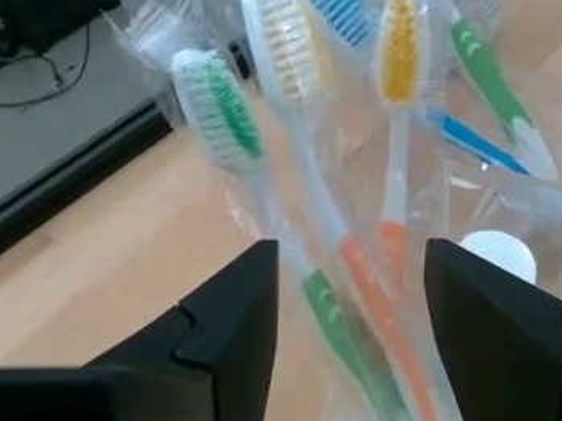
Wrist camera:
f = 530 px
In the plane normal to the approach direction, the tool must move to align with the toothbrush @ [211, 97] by 1.2 inches left and 1.2 inches up.
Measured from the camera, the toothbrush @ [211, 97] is 4.5 inches away.
